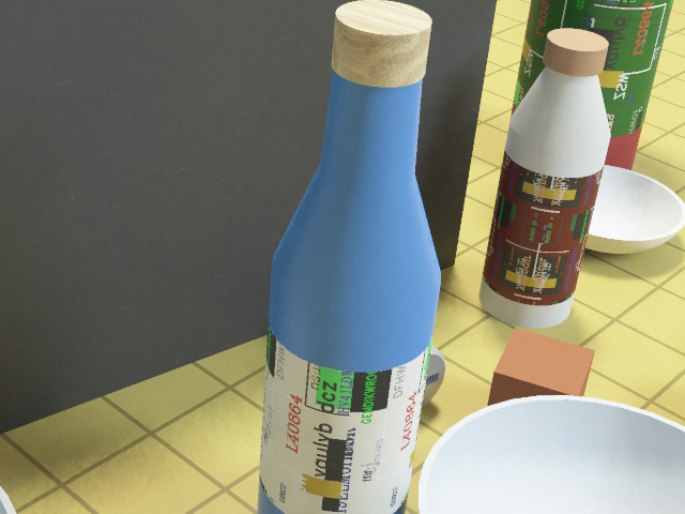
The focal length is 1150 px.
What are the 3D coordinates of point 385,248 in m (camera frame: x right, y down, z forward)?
(0.014, -0.003, 0.376)

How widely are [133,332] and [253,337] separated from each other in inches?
2.98

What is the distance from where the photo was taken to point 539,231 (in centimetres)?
59.3

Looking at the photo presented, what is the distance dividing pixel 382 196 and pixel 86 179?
16.4 cm

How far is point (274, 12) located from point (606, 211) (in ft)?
1.04

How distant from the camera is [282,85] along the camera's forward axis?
1.719 feet

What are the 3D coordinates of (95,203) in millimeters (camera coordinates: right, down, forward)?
(-106, -23, 490)

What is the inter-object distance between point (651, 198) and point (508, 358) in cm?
24.5

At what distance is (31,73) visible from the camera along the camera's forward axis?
1.449 ft

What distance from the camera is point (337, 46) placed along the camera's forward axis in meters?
0.35

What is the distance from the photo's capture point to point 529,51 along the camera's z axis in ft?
2.45

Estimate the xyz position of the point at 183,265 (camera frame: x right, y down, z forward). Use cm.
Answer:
(-7.5, 0.4, 53.9)

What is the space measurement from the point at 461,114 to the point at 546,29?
146 mm

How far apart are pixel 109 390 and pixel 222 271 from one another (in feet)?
0.26

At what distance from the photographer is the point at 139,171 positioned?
1.630ft

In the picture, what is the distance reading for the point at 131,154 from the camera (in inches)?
19.28

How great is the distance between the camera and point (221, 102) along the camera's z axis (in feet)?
1.66

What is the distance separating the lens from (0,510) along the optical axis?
1.402 feet
